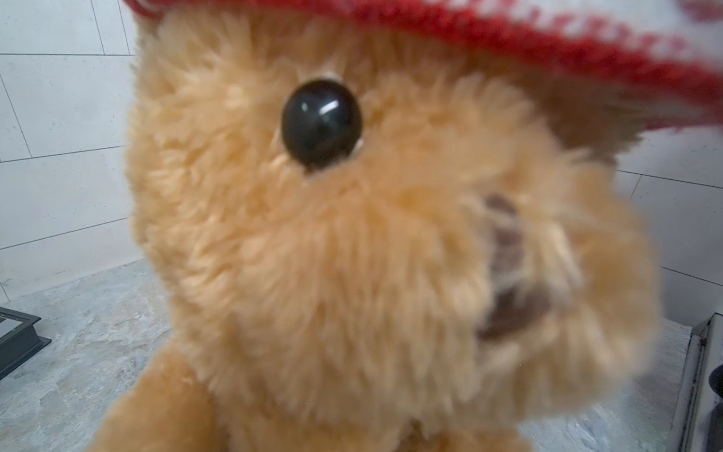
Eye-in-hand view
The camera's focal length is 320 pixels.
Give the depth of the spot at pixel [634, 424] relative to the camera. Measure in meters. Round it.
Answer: around 0.38 meters
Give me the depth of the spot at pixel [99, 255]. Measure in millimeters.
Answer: around 530 millimeters
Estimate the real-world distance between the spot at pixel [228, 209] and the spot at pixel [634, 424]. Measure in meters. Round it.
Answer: around 0.49 meters
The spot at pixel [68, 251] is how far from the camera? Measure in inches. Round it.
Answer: around 19 inches
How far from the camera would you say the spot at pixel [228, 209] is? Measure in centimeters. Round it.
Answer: around 6 centimeters
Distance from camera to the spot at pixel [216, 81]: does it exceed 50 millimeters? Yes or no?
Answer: yes
